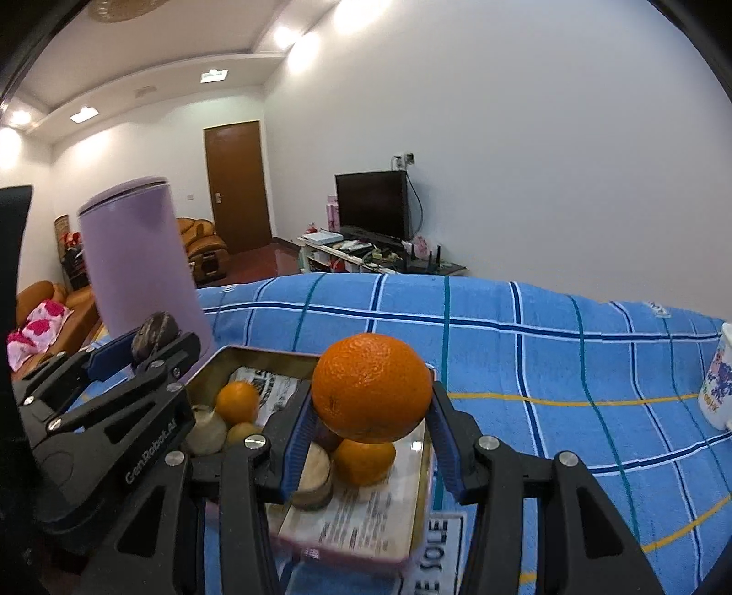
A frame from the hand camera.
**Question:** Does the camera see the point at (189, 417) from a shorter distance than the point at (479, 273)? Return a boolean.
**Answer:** True

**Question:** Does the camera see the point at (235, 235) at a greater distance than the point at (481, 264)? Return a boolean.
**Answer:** True

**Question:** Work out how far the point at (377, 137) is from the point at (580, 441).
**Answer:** 2.07 m.

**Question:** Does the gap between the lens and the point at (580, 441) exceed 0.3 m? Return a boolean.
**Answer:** False

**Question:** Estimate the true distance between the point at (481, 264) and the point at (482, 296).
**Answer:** 1.26 m.

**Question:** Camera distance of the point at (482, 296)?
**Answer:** 0.29 m.

